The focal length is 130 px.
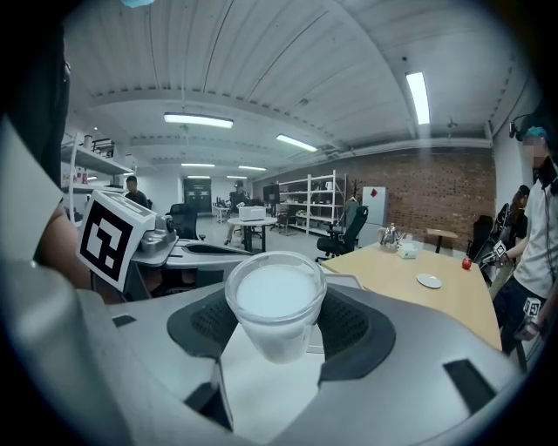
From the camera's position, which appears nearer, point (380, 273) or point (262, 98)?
point (380, 273)

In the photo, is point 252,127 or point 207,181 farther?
point 207,181

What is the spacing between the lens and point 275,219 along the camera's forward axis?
2.609 m

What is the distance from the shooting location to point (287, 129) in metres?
2.792

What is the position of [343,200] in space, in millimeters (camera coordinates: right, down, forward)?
(1961, -566, 3769)

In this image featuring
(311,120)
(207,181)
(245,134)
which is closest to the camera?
(311,120)

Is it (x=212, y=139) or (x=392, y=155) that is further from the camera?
(x=212, y=139)

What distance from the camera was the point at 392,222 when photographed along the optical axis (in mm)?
2659

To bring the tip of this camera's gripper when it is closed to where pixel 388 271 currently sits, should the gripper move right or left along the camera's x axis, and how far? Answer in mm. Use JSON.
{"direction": "right", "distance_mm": 665}

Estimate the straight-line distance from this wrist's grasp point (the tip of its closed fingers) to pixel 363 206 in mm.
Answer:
2235

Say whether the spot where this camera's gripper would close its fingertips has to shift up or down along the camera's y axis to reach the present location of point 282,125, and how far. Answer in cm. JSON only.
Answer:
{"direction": "up", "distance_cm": 205.8}

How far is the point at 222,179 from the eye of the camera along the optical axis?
601.0cm

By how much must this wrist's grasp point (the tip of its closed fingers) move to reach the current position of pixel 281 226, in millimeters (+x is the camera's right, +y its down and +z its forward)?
(104, 220, 5193)

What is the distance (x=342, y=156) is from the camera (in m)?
3.435

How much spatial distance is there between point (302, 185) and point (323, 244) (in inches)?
132.13

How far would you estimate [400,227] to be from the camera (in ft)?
8.044

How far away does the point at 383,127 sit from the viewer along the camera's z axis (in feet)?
6.896

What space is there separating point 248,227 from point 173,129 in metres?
2.982

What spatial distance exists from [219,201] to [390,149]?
21.665 feet

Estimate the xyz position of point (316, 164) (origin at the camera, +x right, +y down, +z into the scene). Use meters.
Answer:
(1.393, -2.016, 4.511)

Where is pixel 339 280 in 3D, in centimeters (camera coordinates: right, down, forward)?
(29.0, 29.0, 56.4)

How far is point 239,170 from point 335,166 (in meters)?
4.271

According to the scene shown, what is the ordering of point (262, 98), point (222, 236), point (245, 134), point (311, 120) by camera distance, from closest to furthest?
point (262, 98), point (311, 120), point (245, 134), point (222, 236)

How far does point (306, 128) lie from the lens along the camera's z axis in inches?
100.03

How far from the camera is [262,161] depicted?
212.50 inches

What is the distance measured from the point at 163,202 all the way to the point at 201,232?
3.015 m

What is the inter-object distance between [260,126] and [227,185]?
13.345 ft
